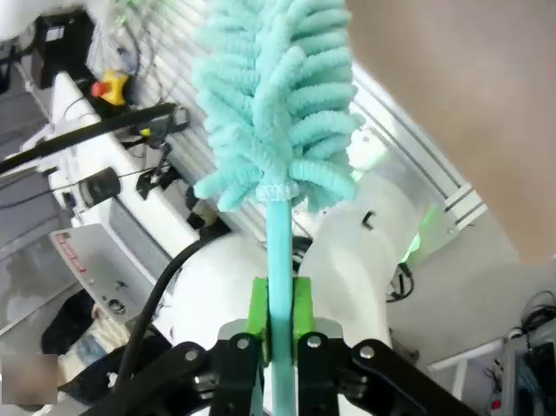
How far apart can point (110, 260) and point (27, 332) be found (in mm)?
1597

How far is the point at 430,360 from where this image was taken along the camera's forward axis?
4.729 ft

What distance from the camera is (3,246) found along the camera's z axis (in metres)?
2.018

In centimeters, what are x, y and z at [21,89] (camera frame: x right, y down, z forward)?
(-285.1, -134.2, 257.2)

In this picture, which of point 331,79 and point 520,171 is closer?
point 331,79

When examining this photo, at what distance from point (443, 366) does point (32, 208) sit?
3.474 meters

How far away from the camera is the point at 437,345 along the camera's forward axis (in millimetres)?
1388

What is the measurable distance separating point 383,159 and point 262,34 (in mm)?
436

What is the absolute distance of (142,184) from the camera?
714 mm

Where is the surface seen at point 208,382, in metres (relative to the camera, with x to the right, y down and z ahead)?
(-0.022, 0.056, 0.091)

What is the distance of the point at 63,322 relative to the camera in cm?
129.1

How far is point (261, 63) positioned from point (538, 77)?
321 mm

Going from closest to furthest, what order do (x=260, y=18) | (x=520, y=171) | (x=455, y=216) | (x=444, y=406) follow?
(x=444, y=406) → (x=260, y=18) → (x=520, y=171) → (x=455, y=216)

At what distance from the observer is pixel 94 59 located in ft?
2.617

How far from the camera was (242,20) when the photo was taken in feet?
0.365

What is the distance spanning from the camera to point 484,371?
4.083 feet

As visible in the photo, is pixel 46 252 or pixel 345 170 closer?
pixel 345 170

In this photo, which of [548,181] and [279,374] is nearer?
[279,374]

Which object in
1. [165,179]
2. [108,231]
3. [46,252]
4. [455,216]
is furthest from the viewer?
[46,252]

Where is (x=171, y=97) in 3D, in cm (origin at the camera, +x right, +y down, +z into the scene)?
(-25.2, -26.2, 70.1)

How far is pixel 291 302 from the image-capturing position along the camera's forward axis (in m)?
0.125

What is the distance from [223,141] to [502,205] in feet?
1.140
